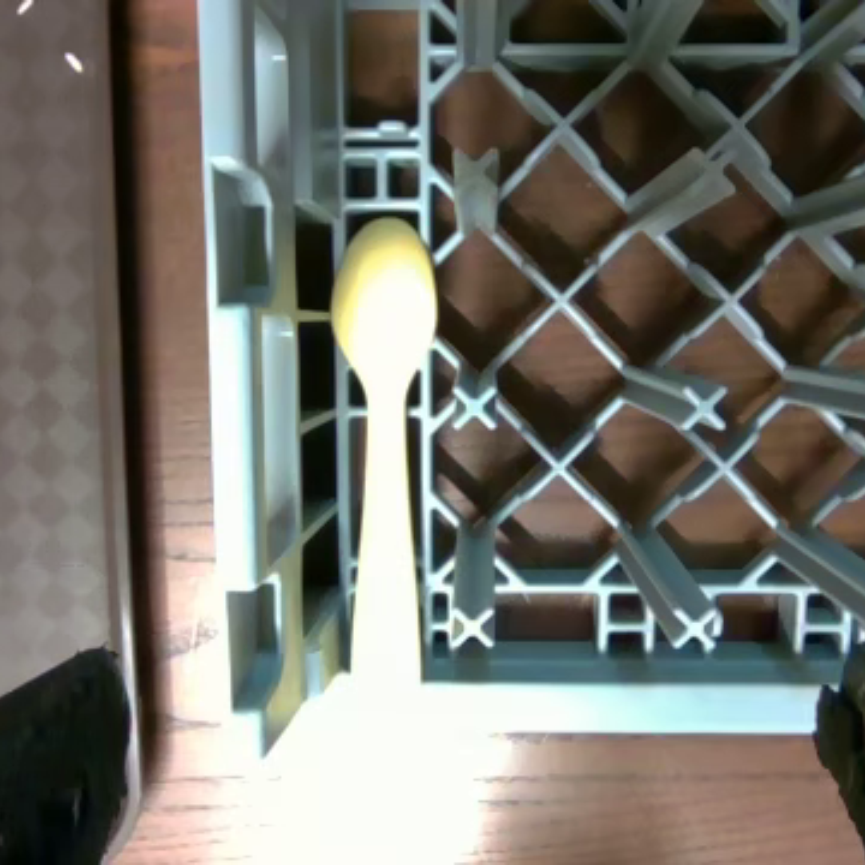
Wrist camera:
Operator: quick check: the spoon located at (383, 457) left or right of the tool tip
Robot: left
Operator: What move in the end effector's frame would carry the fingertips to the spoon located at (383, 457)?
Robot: left: 28 millimeters; down: 42 millimeters; forward: 154 millimeters
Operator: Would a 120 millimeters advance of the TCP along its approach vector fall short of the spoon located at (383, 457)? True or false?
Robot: true
